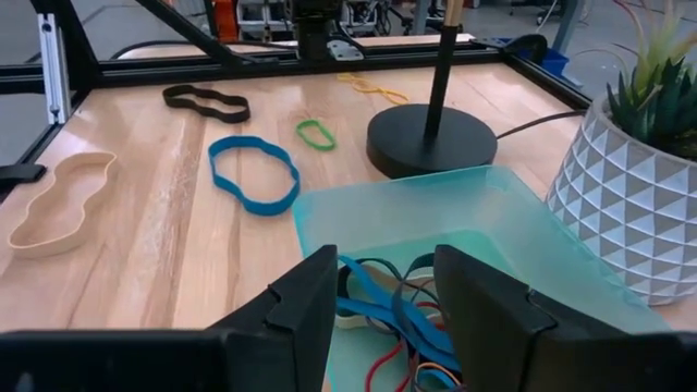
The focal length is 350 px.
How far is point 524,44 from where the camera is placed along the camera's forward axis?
668 mm

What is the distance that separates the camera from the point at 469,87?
23.07 inches

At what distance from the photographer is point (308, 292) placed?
73 mm

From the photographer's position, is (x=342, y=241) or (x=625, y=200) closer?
(x=625, y=200)

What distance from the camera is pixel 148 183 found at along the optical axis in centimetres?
37.7

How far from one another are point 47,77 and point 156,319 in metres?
0.424

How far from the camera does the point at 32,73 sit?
0.544 m

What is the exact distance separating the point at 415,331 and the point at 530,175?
0.261 meters

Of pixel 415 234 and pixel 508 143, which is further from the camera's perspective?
pixel 508 143

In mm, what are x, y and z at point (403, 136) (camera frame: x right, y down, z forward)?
(60, -73, 409)

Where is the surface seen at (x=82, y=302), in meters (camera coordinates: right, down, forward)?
(-0.206, 0.078, 0.268)

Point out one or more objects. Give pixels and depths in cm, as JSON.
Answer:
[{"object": "bin", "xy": [388, 316], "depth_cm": 23.8}]

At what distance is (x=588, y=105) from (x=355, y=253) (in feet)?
1.428

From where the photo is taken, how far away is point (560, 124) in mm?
495

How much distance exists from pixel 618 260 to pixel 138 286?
1.200ft

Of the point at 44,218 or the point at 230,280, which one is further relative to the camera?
the point at 44,218

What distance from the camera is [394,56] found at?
0.642 metres

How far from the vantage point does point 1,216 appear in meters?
0.335
